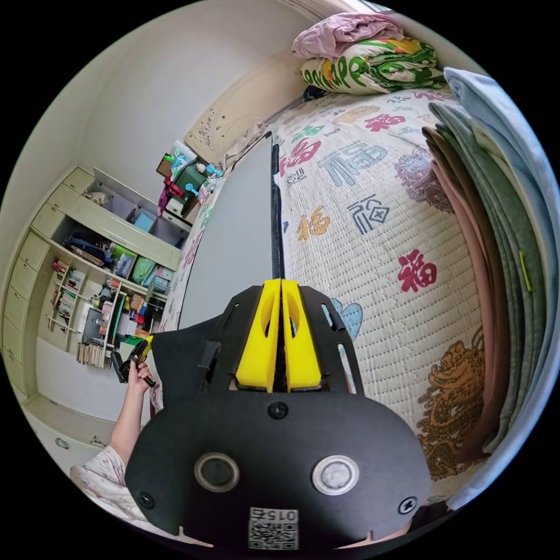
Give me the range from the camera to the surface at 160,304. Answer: It's about 104.5 inches away.
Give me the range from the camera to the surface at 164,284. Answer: It's about 118.4 inches away.
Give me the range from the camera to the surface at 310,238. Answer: It's about 14.5 inches away.
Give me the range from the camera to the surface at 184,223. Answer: It's about 104.2 inches away.
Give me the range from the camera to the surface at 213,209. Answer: It's about 42.5 inches away.
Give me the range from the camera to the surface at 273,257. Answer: It's about 15.7 inches away.
